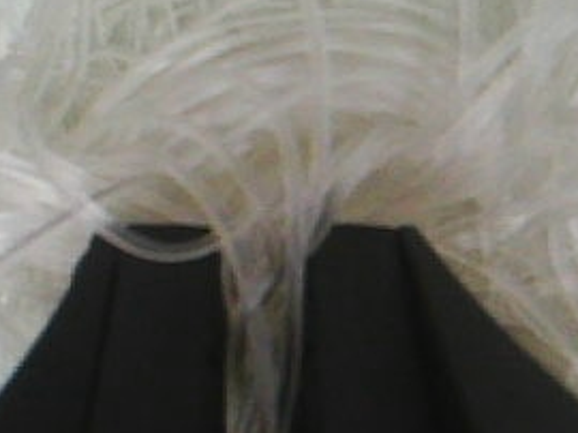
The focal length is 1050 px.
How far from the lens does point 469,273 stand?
130mm

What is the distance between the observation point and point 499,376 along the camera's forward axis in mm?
88

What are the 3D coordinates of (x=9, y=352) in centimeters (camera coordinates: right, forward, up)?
(-3.8, 14.6, -1.8)

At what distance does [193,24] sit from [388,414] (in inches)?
2.55

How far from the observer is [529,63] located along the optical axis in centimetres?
13.4

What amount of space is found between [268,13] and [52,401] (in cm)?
6.5

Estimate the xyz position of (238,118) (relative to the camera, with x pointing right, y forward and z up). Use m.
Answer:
(-0.006, 0.127, 0.012)

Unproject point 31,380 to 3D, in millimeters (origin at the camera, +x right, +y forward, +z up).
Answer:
(-21, 89, -13)

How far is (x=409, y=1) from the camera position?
0.137m

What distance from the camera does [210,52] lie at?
13.1 cm

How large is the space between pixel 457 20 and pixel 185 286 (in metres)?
0.058

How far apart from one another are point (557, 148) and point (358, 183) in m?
0.027

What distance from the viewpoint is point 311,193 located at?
0.395 feet

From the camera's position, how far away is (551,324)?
132 mm

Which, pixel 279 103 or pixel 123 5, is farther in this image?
pixel 123 5

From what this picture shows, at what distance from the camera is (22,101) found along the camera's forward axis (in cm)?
14.8

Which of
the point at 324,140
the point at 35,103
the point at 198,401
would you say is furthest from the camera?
the point at 35,103

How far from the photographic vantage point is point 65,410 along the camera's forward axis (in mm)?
86

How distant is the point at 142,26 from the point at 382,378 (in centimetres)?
7.4

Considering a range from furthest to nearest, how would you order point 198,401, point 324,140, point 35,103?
point 35,103, point 324,140, point 198,401

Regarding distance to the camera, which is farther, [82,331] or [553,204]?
[553,204]

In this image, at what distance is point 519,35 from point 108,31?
0.058 metres

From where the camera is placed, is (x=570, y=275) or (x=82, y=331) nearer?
(x=82, y=331)
